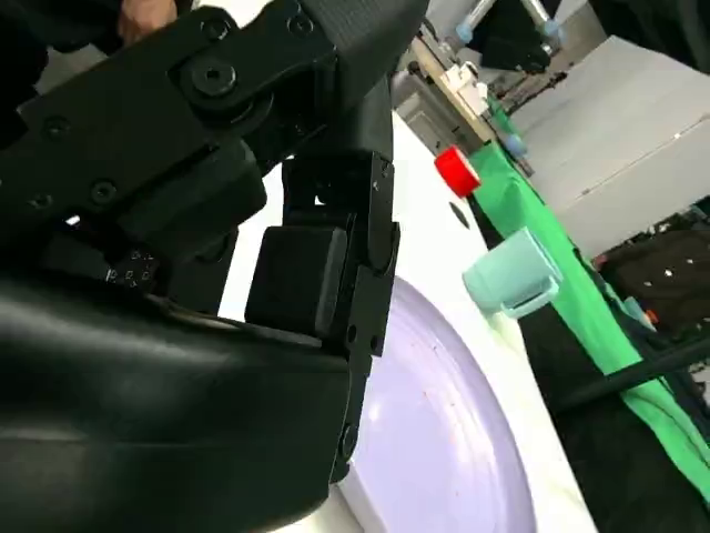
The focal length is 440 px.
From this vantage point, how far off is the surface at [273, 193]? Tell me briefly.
That's 265 mm.
